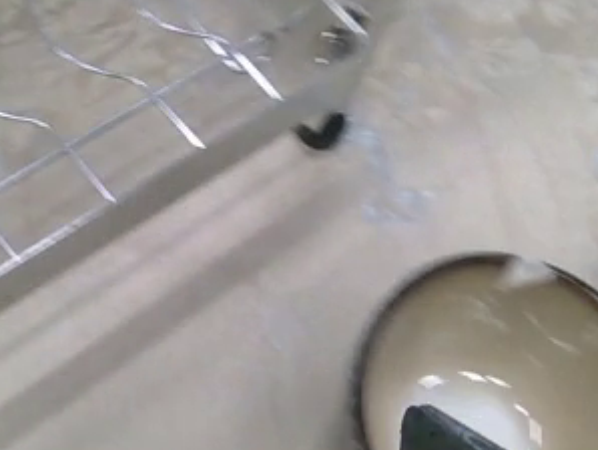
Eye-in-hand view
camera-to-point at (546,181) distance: 37.6 cm
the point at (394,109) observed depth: 37.2 cm
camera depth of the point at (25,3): 34.3 cm
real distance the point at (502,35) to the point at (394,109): 8.1 cm
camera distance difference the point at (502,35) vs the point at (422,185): 5.6 cm
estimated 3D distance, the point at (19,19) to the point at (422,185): 19.2 cm
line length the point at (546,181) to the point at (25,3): 25.0 cm
